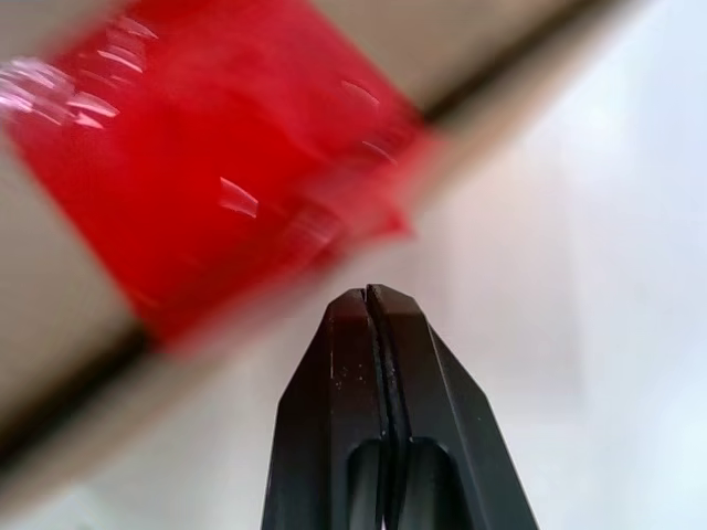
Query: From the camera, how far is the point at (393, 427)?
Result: 6.1 cm
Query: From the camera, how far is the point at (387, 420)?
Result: 6.1 cm
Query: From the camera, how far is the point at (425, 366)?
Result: 6.7 cm
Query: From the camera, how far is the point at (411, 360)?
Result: 6.8 cm
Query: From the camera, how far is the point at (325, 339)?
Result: 7.3 cm
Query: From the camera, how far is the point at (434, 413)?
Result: 6.1 cm
